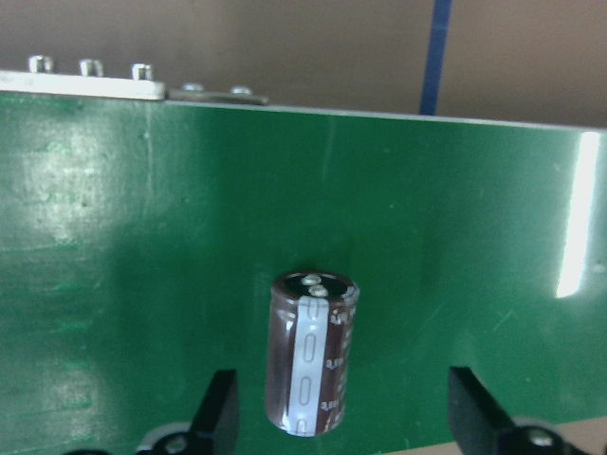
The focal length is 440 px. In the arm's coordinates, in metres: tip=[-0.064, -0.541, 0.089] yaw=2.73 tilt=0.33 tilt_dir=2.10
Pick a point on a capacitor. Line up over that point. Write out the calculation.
Capacitor: pixel (313, 308)
Spot straight below the gripper: (340, 386)
Offset right in the image ≈ -0.011 m
Offset up in the image ≈ 0.035 m
Image right, in the arm's axes = (cos(yaw), sin(yaw)) = (cos(2.73), sin(2.73)) = (-0.916, 0.400)
Image up, in the arm's axes = (-sin(yaw), cos(yaw)) = (-0.400, -0.916)
Move = offset right * image right + offset up * image up = -0.011 * (-0.916, 0.400) + 0.035 * (-0.400, -0.916) = (-0.004, -0.036) m
Target = tip + move = (-0.064, -0.541) + (-0.004, -0.036) = (-0.068, -0.577) m
Length of the move = sqrt((-0.004)^2 + (-0.036)^2) = 0.036 m
Already lined up (within 0.02 m)? 0.036 >= 0.02, so no
